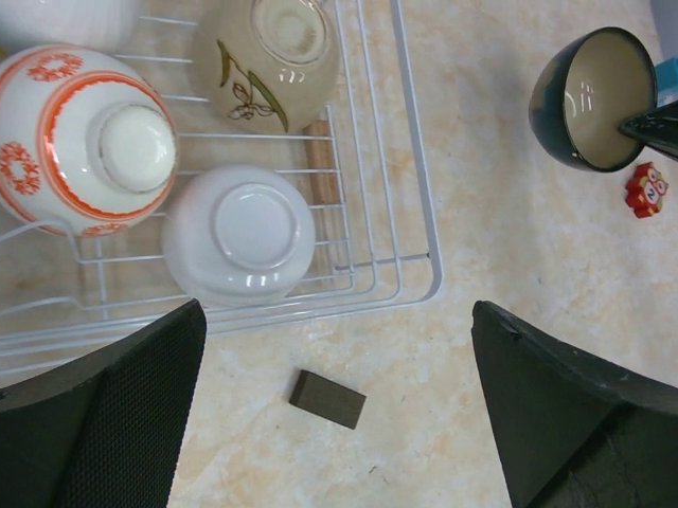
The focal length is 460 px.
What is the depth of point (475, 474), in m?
0.449
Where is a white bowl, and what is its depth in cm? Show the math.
Position in the image: (239, 230)
Edge pixels: (163, 235), (315, 235)
Apparent size = 315 - 163 = 152 px
Actual size ≈ 10.2 cm
Depth = focal length · actual size / apparent size = 460 · 10.2 / 152 = 30.9 cm
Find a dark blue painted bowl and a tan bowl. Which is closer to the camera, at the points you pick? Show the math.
Dark blue painted bowl: at (594, 89), depth ≈ 42.0 cm
Tan bowl: at (267, 47), depth ≈ 31.2 cm
Comparison: 31.2 < 42.0
Closer to the camera: tan bowl
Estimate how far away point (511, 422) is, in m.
0.116
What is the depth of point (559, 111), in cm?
39.3
